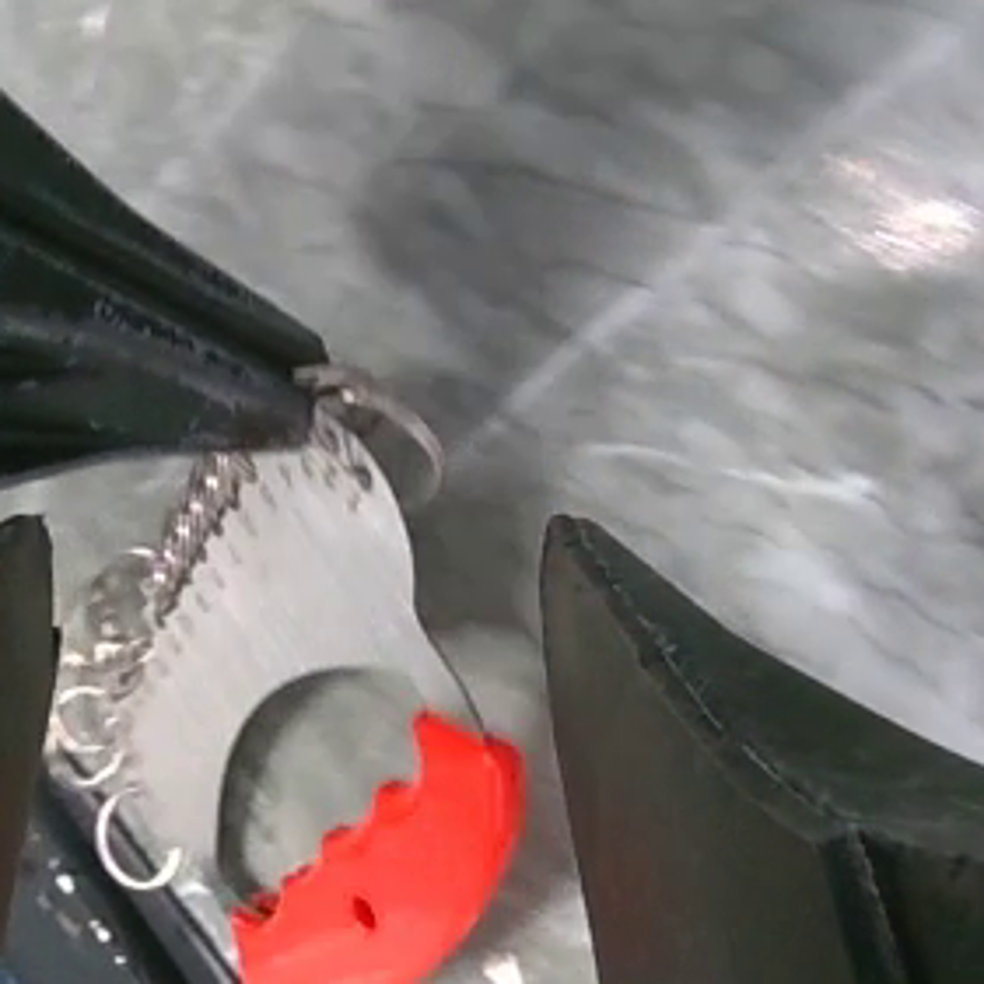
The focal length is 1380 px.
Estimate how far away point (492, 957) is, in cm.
24.6
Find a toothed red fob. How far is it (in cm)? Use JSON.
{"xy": [397, 887], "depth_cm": 23.5}
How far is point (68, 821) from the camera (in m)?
0.361
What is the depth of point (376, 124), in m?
0.229
